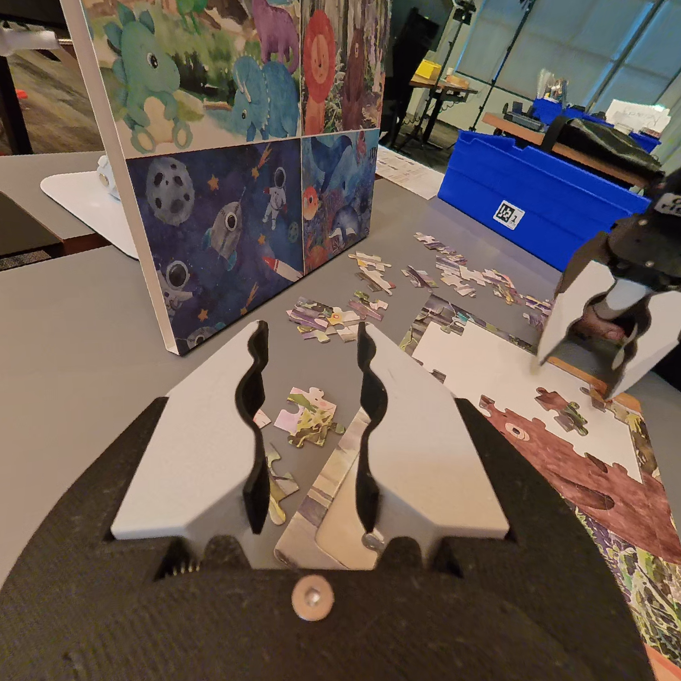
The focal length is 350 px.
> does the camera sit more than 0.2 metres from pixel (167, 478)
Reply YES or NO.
NO
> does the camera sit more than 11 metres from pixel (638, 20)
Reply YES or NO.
NO
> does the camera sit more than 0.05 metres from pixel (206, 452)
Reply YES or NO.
YES
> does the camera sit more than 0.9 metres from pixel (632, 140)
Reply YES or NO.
YES
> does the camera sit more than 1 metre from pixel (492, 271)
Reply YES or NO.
NO
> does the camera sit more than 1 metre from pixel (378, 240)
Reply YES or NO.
NO
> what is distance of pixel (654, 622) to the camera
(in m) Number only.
0.18
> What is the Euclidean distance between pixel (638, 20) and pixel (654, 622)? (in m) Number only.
6.86
